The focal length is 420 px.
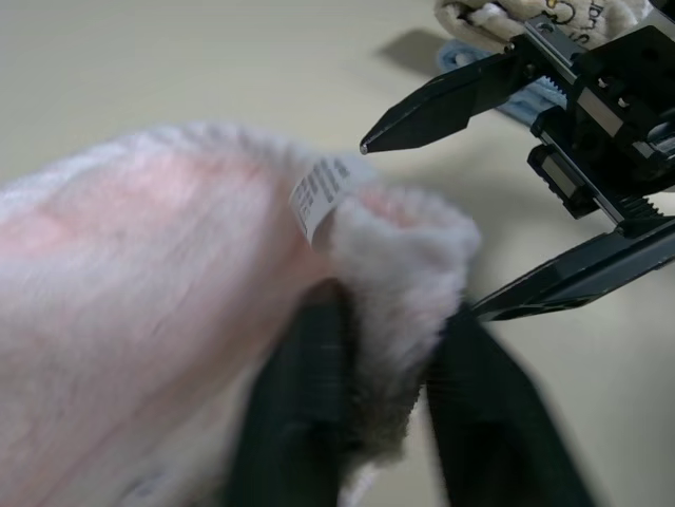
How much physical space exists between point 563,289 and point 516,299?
15mm

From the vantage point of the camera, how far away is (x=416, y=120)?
0.165 metres

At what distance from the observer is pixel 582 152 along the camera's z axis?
0.161 meters

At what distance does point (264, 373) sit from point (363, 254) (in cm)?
2.6

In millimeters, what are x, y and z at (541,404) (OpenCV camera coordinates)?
(32, 23, 65)

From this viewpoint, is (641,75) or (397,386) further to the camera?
(641,75)

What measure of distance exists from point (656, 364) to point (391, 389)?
7.04 inches

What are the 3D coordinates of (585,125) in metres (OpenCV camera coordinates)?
(0.095, -0.050, 0.157)

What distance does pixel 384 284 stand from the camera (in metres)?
0.070

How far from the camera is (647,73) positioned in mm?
143

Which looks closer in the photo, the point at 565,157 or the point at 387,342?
the point at 387,342

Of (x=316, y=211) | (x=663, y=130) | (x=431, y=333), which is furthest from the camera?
(x=663, y=130)

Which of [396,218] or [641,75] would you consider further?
[641,75]

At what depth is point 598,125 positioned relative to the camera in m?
0.152

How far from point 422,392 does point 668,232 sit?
0.117 m

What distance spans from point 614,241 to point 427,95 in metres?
0.085

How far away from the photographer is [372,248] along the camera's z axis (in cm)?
7.3

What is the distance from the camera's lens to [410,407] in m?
0.072

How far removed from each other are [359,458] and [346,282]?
1.37 inches

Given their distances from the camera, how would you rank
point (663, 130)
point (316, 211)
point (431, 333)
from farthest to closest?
point (663, 130) → point (316, 211) → point (431, 333)

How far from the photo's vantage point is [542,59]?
17.1 centimetres

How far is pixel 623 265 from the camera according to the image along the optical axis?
130 millimetres

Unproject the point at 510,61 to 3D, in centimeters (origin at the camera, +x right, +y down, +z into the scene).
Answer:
(7.5, -8.4, 17.8)
